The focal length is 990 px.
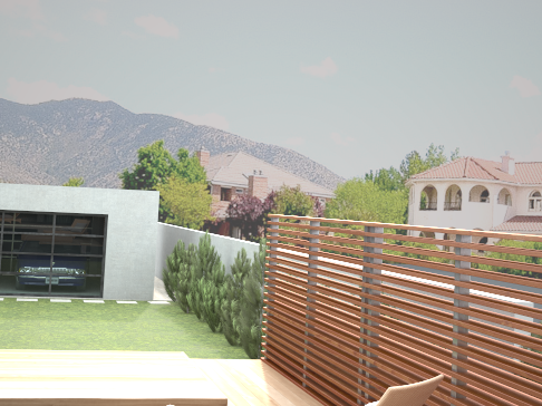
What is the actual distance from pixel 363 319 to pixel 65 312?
1421 centimetres

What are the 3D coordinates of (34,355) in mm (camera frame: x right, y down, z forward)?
(-2366, 1511, 10029)

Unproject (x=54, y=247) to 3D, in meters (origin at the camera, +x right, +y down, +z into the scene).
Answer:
(-5.45, 1.10, 25.01)

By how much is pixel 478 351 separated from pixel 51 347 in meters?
11.2

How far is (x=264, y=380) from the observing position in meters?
10.6

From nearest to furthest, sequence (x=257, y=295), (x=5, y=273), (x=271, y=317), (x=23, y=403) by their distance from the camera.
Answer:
(x=23, y=403) → (x=271, y=317) → (x=257, y=295) → (x=5, y=273)

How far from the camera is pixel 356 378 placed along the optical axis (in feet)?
28.9

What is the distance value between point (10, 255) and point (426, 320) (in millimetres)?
19025

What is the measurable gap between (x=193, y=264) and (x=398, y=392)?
51.0 ft

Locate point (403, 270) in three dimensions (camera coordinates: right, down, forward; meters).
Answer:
(1.01, 0.51, 7.60)

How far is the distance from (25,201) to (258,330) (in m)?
11.0

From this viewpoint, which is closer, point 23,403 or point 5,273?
point 23,403

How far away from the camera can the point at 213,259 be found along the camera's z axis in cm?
2145

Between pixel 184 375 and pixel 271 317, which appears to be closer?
pixel 184 375

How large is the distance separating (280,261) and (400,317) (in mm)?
3808

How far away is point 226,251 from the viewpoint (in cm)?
2166

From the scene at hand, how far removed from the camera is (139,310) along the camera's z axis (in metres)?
22.9

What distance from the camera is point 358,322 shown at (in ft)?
28.1

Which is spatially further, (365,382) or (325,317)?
(325,317)

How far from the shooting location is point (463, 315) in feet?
22.0

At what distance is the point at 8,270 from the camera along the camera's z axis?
24774mm

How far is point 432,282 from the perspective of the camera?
1074cm

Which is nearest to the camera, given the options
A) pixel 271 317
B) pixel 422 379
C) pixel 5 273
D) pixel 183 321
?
pixel 422 379
